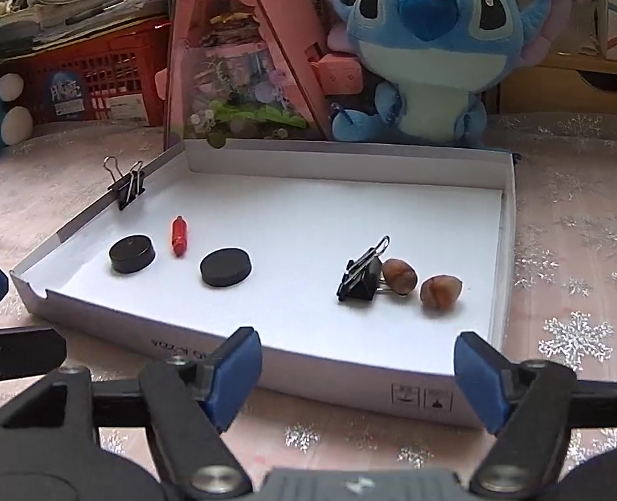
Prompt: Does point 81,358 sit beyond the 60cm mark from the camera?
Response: no

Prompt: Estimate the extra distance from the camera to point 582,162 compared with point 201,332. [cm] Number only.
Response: 15.6

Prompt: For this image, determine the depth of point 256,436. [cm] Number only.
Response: 21.4

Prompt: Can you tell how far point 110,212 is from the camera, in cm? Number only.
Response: 37.4

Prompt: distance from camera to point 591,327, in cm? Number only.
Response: 23.4

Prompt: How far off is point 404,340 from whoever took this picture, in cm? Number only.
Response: 25.1

